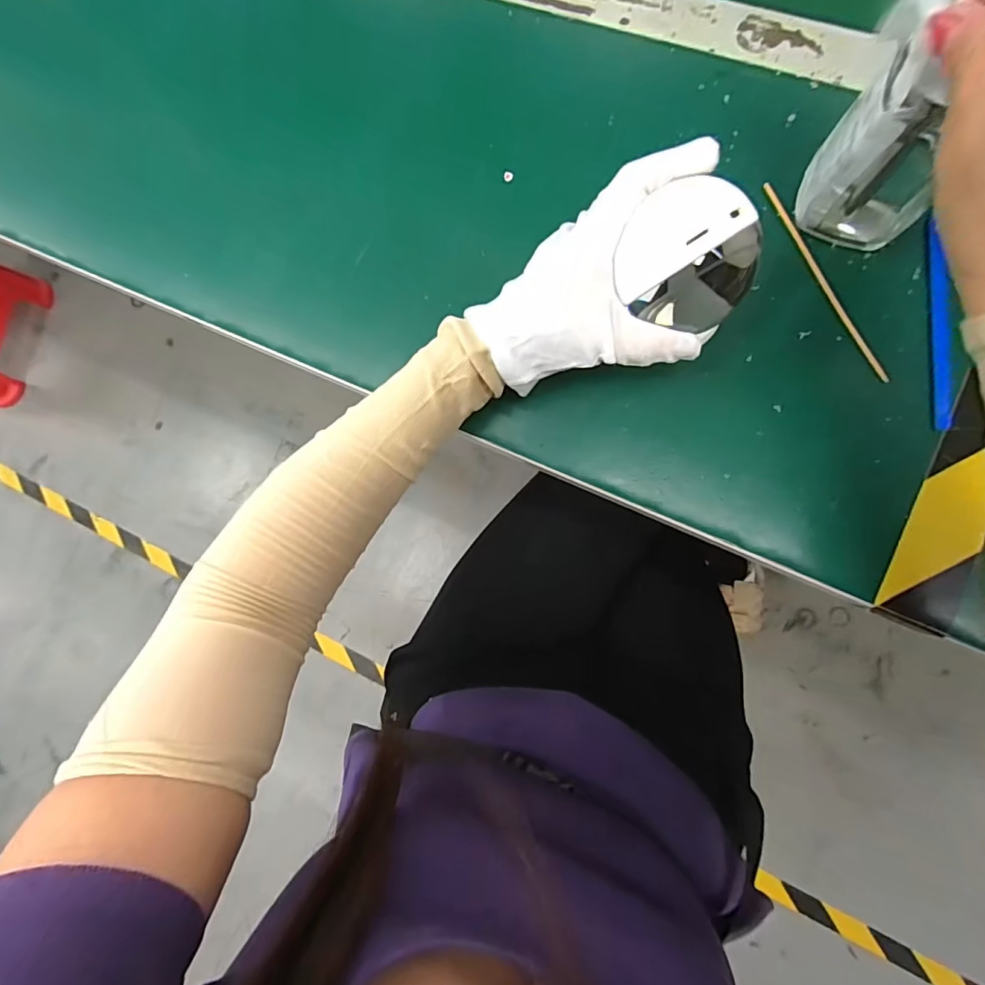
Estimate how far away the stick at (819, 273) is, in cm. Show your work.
Edge pixels: (763, 185), (886, 383)
Actual span ~ 14.2 cm
Span in pixels = sqrt((886 - 763)**2 + (383 - 185)**2) = 233 px
Focal length ~ 480 px
Depth = focal length * actual span / span in pixels = 480 * 14.2 / 233 = 29.3 cm
